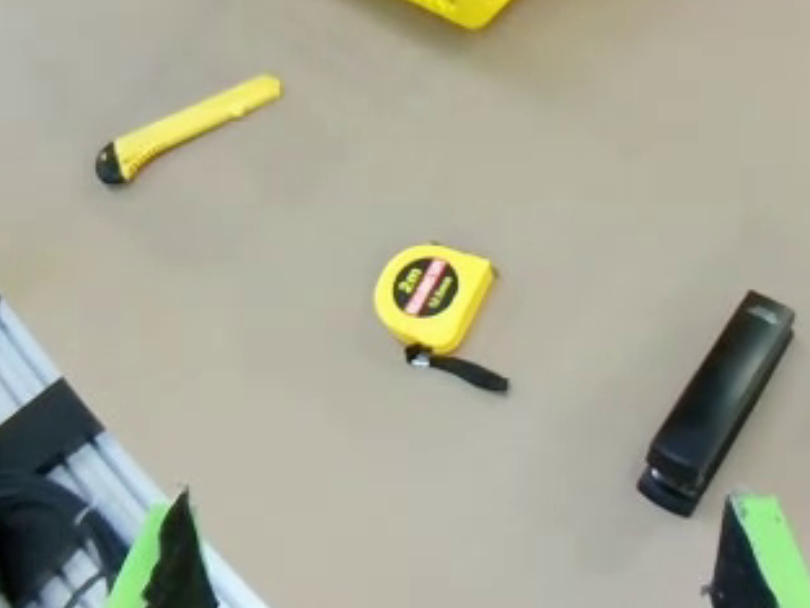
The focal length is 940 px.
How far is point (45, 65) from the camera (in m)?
0.735
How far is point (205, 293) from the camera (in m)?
0.584
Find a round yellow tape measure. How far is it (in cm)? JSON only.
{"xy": [430, 288], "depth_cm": 53.1}
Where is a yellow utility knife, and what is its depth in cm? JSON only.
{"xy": [143, 146], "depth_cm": 64.3}
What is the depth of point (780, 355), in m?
0.462
